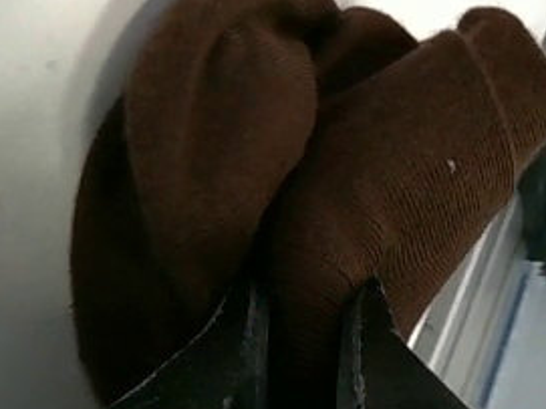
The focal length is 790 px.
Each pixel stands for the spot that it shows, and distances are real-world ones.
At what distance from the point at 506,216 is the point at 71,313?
0.817 feet

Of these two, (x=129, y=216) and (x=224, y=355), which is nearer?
(x=224, y=355)

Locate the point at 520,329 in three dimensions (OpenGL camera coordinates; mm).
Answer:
(115, -58, -358)

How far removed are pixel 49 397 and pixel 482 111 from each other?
0.280 ft

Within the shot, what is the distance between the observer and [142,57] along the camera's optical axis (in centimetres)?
12.4

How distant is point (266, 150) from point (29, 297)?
0.04 meters

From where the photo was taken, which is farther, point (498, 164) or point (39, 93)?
point (498, 164)

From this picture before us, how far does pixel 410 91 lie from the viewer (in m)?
0.14

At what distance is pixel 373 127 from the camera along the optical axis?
0.447ft

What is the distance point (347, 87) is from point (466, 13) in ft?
0.09

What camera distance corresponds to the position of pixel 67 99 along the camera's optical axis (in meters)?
0.12

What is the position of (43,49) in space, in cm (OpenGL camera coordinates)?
(-3.1, 2.1, -11.2)

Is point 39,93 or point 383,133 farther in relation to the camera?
point 383,133

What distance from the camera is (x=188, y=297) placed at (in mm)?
123

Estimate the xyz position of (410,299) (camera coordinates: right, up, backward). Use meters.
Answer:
(0.024, -0.017, -0.139)

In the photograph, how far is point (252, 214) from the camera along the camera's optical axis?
0.415ft

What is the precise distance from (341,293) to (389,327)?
0.054 feet

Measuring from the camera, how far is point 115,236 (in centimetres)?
12.5

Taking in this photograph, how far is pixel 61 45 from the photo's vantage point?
4.50 inches

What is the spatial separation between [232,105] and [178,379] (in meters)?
0.05

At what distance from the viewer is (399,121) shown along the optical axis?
5.37 inches
